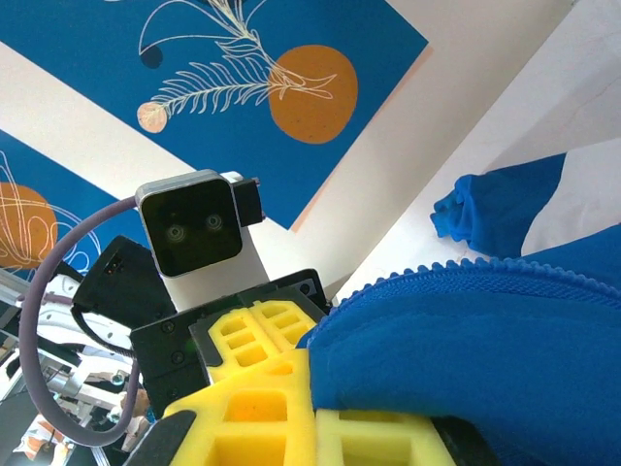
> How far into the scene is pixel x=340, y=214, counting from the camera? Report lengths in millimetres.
740
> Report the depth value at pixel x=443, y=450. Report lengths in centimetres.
5.4
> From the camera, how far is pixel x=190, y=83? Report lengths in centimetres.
62.8
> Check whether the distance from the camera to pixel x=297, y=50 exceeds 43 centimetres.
yes
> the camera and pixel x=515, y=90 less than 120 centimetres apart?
yes
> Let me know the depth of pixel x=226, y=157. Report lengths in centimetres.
67.7
